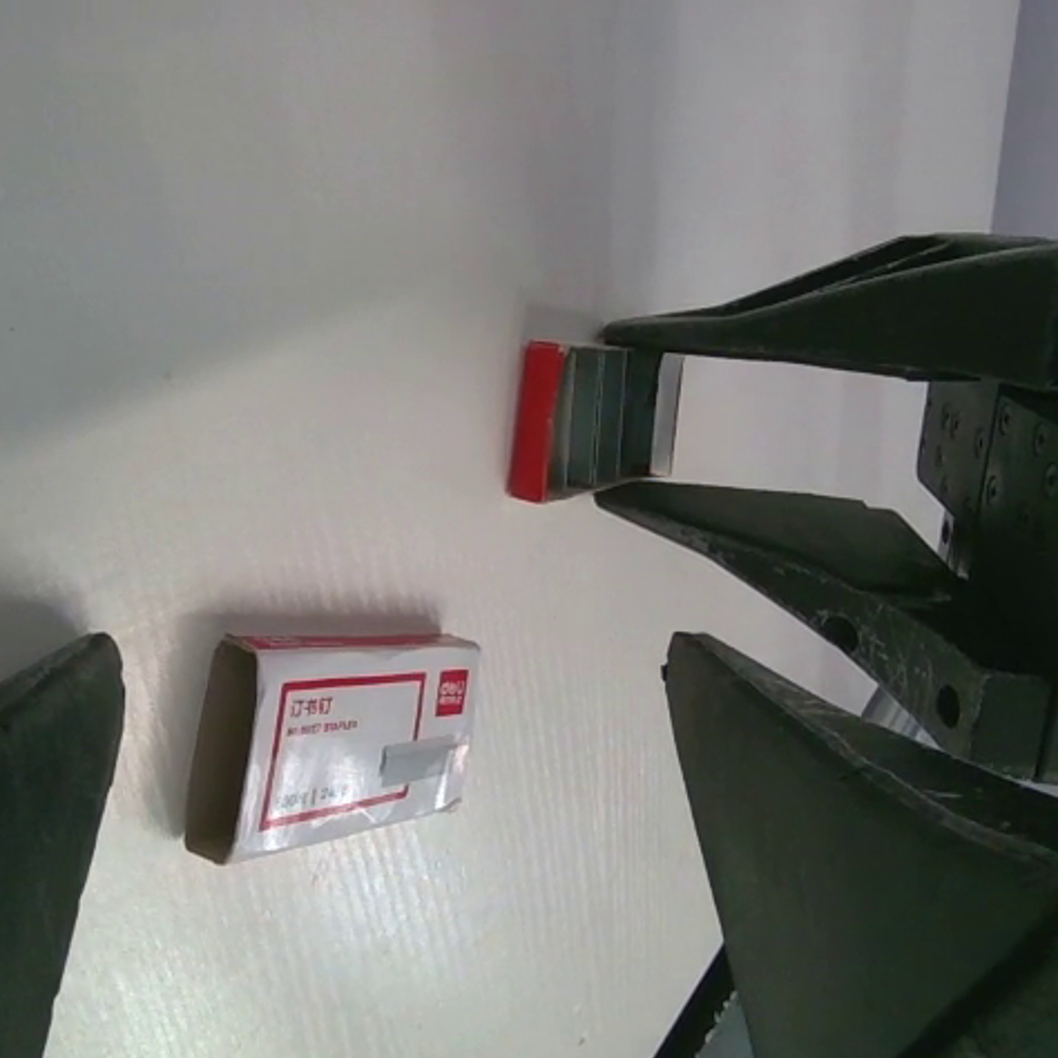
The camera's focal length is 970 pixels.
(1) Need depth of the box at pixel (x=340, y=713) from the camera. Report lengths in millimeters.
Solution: 182
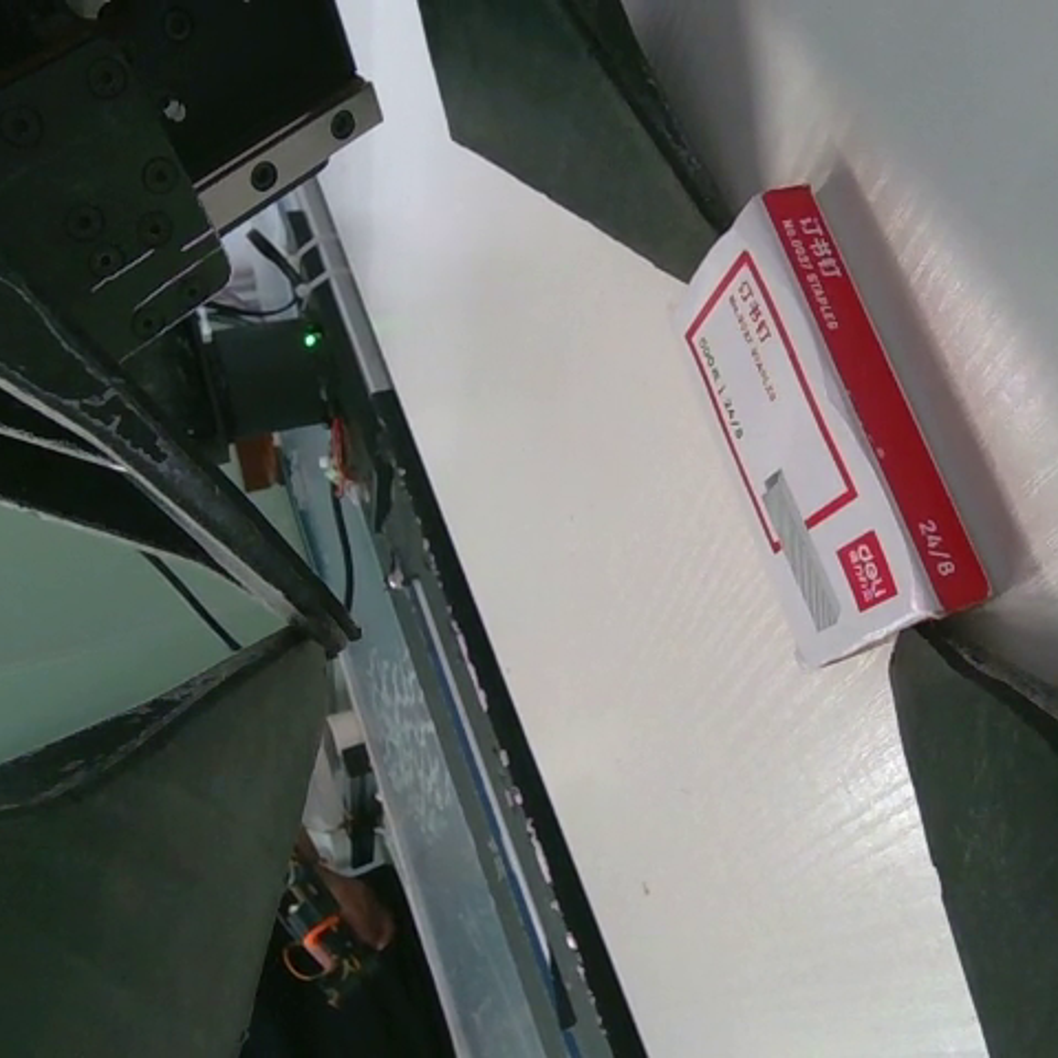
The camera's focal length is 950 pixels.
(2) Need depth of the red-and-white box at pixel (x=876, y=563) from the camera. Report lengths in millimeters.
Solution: 135
